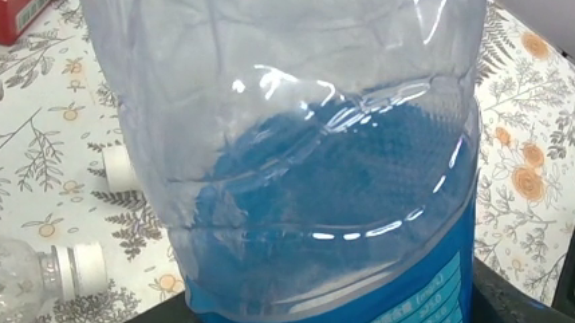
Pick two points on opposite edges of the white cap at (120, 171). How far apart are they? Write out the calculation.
Physical size ≈ 3.0 cm
Edges: (114, 146), (125, 191)
Apparent size = √((125 - 114)² + (191 - 146)²) = 46 px
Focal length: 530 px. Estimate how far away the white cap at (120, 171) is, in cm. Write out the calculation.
Distance = focal length × physical size / apparent size = 530 × 3.0 / 46 = 34.6 cm
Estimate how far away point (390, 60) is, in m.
0.083
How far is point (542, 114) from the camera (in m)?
0.591
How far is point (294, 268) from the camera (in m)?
0.079
